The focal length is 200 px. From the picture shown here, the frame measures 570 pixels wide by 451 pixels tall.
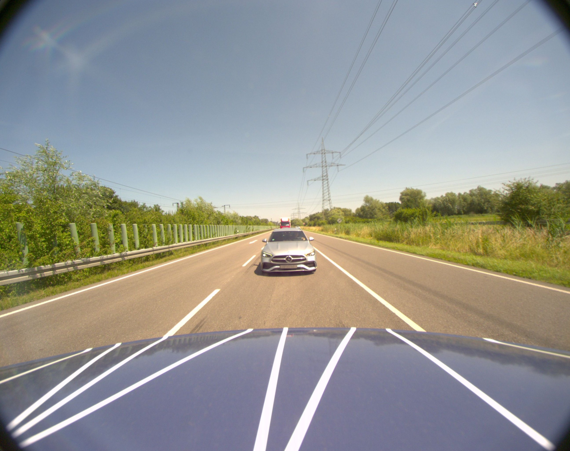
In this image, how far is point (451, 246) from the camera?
1015cm

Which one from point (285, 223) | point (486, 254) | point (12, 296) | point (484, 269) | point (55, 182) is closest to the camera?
point (12, 296)

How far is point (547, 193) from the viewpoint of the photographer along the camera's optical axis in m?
13.1

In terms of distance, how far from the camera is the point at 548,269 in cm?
628

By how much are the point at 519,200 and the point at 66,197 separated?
27.0 metres

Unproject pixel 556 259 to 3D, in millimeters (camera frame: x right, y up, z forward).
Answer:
(8920, -1048, 6616)

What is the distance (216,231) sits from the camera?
19.9m

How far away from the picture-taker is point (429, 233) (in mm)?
12013

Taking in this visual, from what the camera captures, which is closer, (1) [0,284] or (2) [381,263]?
(1) [0,284]

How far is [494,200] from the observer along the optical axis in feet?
51.9

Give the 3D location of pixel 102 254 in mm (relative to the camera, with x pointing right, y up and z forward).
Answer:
(-6345, -920, 6925)

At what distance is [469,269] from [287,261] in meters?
6.12

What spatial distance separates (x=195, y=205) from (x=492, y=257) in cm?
2728

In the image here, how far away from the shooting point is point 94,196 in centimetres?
1062

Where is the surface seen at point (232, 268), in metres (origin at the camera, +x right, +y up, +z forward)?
(-2.23, -1.68, 8.27)

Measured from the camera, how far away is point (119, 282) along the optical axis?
6803 mm

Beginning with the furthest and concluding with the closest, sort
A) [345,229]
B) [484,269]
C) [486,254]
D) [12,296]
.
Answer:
[345,229], [486,254], [484,269], [12,296]

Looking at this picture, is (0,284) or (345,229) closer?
(0,284)

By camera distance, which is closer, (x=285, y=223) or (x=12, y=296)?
(x=12, y=296)

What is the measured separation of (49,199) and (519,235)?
19188 mm

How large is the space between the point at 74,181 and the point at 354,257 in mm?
14966

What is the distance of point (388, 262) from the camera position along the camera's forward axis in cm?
833

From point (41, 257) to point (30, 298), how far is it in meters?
1.14
